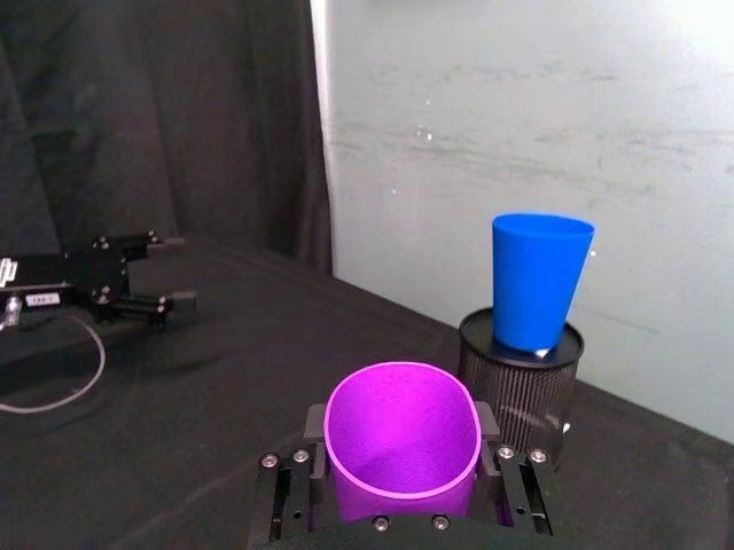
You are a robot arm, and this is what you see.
I want to know how far the surface at [194, 390] is from the camera.
0.413 m
Tell me the distance from the viewpoint to the surface at [715, 413].
0.596 m
Does the camera see the surface at [40, 370] from a shorter distance than the purple cup at [403, 444]? Answer yes or no.
no
Is the surface at [712, 76] less than 0.2 m out from the lens? Answer yes or no.
no
Depth order question: does the surface at [101, 485] come after the surface at [109, 368] going away from the camera? Answer yes or no.
no
Depth reading at the surface at [37, 86]?
0.679 m
Measure the straight-line distance from the surface at [715, 413] to the purple cup at [403, 444].
0.629 m
